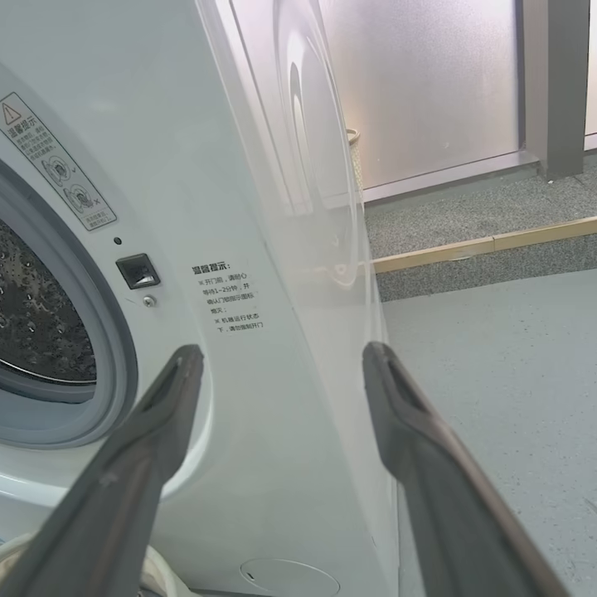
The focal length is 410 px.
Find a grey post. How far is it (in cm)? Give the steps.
Position in the image: (549, 84)
Edge pixels: (524, 90), (586, 90)
Apparent size = 586 - 524 = 62 px
True size ≈ 13.6 cm
Depth = focal length · true size / apparent size = 410 · 13.6 / 62 = 89.9 cm
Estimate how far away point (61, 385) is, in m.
0.477
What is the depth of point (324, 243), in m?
0.339
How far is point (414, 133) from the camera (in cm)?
114.6
